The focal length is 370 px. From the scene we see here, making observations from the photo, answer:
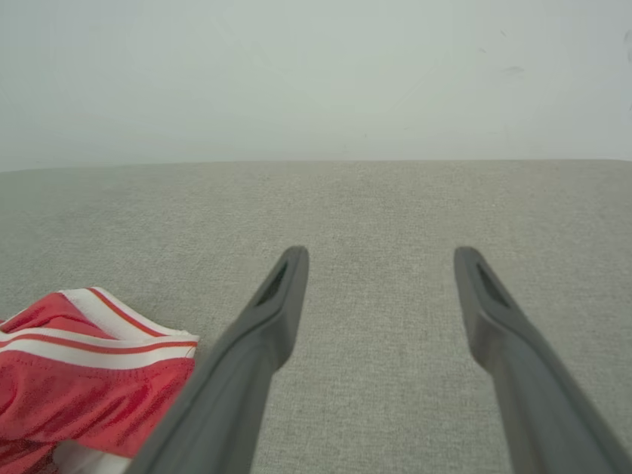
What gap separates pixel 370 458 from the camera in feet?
0.64

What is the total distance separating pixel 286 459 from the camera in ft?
0.67

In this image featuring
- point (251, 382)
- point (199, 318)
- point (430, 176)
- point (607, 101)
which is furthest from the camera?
point (607, 101)

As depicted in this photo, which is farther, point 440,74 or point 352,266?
point 440,74

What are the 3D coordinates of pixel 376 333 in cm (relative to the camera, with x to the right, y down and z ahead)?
(4.1, 6.6, 24.9)

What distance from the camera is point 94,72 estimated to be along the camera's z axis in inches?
25.79

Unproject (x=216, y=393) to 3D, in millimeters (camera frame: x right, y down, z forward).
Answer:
(-17, 28, 68)

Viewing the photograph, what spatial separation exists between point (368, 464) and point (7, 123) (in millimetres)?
898

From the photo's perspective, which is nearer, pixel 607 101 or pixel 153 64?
pixel 607 101

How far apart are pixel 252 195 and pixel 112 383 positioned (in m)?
0.24

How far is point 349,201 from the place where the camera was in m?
0.38

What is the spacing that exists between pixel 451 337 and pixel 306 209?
0.20 metres

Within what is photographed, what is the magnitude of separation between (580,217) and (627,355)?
151 mm

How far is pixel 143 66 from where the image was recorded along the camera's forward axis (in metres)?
0.63

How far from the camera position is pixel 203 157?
70.9cm

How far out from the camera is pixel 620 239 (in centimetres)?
28.1

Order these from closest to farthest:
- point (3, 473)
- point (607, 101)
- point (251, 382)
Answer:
point (251, 382)
point (3, 473)
point (607, 101)

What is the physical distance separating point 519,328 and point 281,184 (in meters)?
0.38

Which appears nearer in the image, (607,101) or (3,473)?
(3,473)

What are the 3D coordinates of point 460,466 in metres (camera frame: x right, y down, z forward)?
(0.076, 0.122, 0.184)

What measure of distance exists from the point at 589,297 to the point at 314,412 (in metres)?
0.21

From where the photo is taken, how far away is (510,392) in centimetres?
6.6

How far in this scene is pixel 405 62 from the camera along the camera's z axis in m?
0.53
